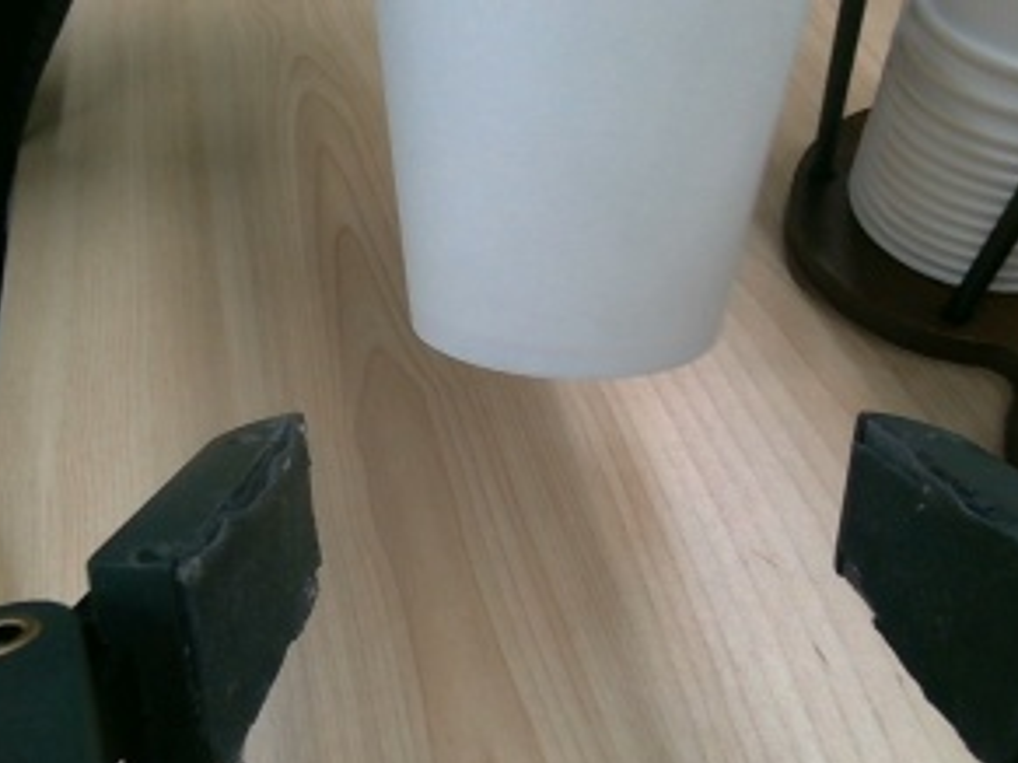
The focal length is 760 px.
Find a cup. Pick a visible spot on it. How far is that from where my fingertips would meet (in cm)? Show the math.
Where the fingertips would meet: at (576, 463), depth: about 11.2 cm
Cup: at (582, 113), depth: about 9.5 cm
Ahead = object depth - fingertip depth = 9.5 - 11.2 = -1.7 cm
Right of the fingertips: about 0.0 cm
Down from the fingertips: about -4.5 cm
Total distance = sqrt(ahead^2 + right^2 + down^2) = sqrt((-1.7)^2 + 0.0^2 + (-4.5)^2) = 4.8 cm
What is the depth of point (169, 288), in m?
0.265
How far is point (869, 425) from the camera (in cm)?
9.2
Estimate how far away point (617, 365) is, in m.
0.116
